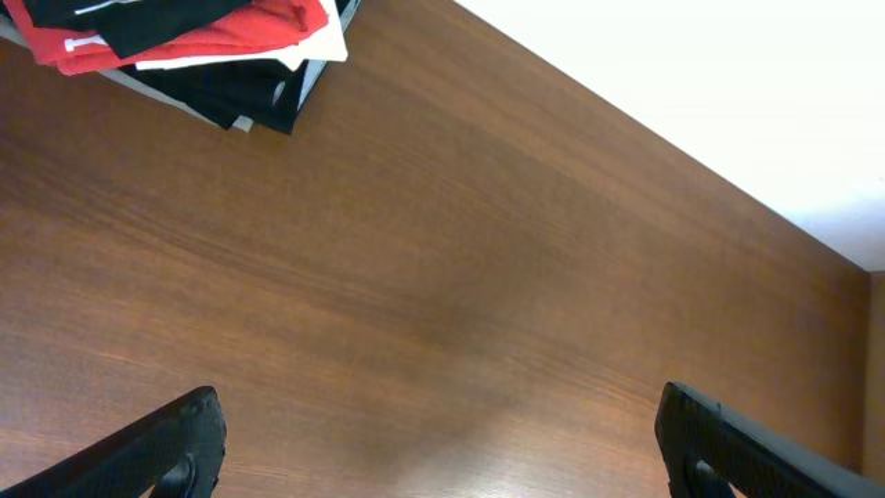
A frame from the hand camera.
What's the offset between my fingertips and the black fabric located at (226, 89), per axis of my own frame?
=> 20.1 cm left; 2.5 cm up; 36.1 cm forward
